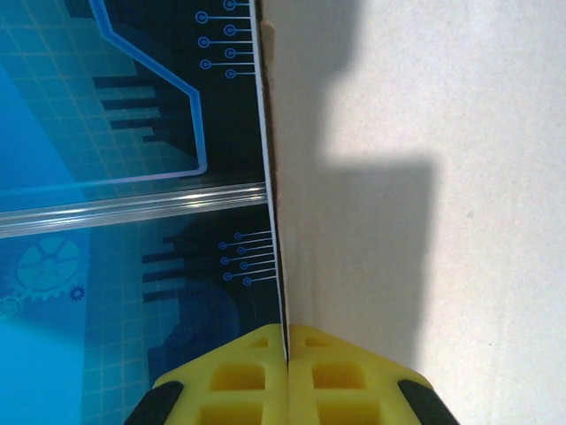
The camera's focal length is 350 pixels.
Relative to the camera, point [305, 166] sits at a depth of 3.8 inches.
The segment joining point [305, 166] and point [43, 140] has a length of 26.1 inches.
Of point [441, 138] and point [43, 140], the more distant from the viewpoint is point [43, 140].
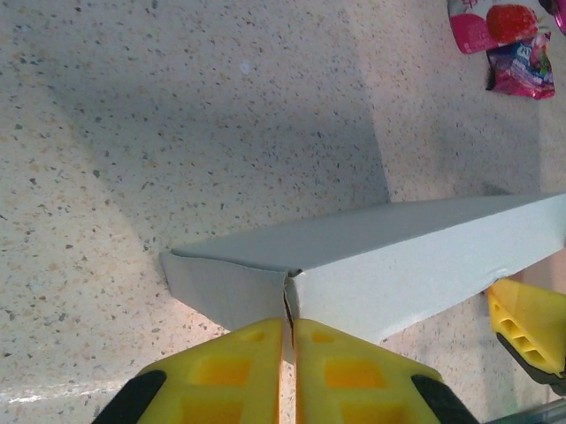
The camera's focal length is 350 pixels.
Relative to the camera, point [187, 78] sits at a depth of 8.2 inches.
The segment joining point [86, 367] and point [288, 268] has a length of 5.7 inches.
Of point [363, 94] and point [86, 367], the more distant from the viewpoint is point [363, 94].
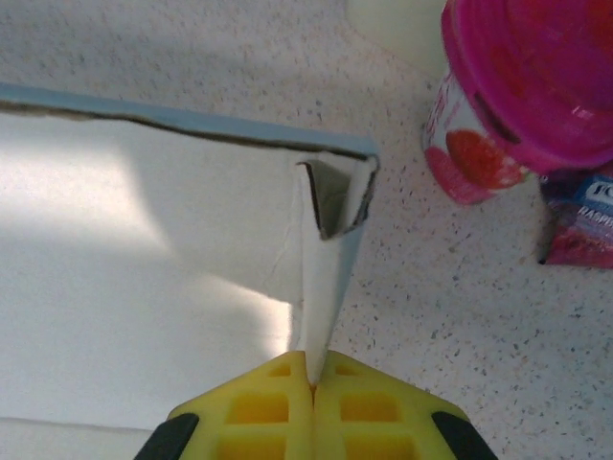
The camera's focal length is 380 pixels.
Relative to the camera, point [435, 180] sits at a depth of 9.5 inches.
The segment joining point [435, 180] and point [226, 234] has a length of 5.5 inches.
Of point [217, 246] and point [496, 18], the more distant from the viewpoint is point [217, 246].
